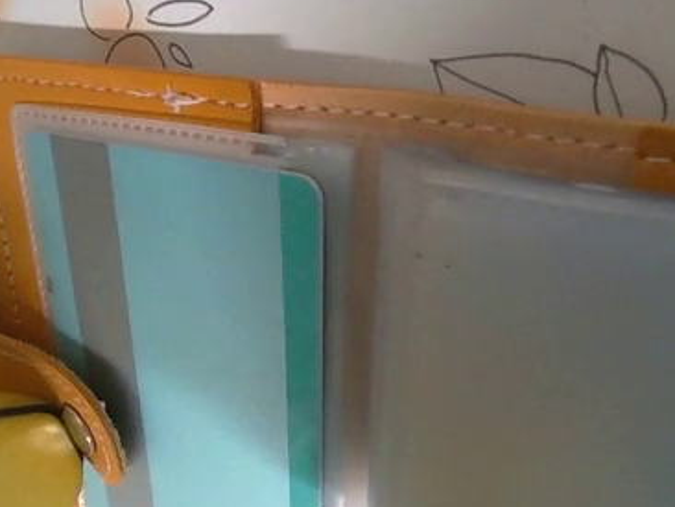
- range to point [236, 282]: 9.7 cm
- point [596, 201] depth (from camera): 7.1 cm
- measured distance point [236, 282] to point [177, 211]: 1.3 cm
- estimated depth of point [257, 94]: 9.0 cm
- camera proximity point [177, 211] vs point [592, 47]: point [592, 47]
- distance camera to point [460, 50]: 8.0 cm
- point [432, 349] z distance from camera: 8.4 cm
